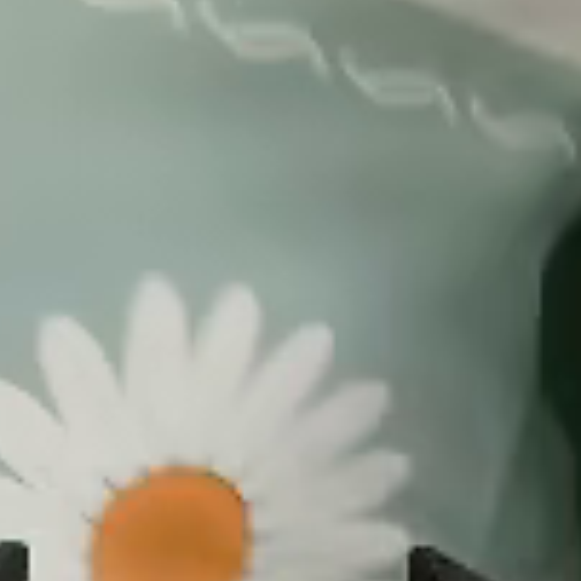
**Question:** Where along the depth axis is the surface at (428, 302), counting from the camera (inches)?
**Answer:** ~12.6 inches.

**Question:** Estimate the camera's range to the surface at (158, 491). I need it in inches.
**Answer:** ~11.7 inches.

**Question:** What depth would a depth sensor at the camera report for the surface at (382, 20) (inches)?
**Answer:** ~12.1 inches.

**Question:** Please report the distance between the lens and the surface at (278, 83). I need it in inches.
**Answer:** ~11.8 inches.

**Question:** What distance separates the surface at (566, 480) from the camera (inches)?
**Answer:** ~13.5 inches.

**Question:** For this image, determine the depth of the surface at (330, 319). I need it in inches.
**Answer:** ~12.2 inches.

**Question:** Give me the depth of the surface at (209, 509). I need it in inches.
**Answer:** ~11.9 inches.

